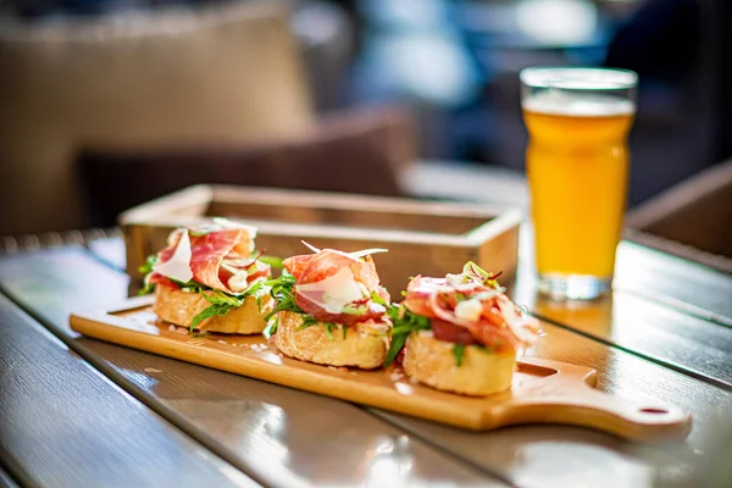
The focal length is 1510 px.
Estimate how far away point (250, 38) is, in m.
1.759
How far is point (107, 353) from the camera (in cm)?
91.8
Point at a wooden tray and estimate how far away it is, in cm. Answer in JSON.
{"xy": [388, 384], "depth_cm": 83.5}
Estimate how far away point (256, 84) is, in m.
1.752
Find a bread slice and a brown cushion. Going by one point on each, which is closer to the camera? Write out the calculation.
Bread slice: pixel (221, 323), depth ≈ 91.4 cm
Brown cushion: pixel (255, 164), depth ≈ 157.0 cm
Depths: 91.4 < 157.0
Answer: bread slice
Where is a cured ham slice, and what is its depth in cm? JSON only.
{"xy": [210, 259], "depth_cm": 90.6}
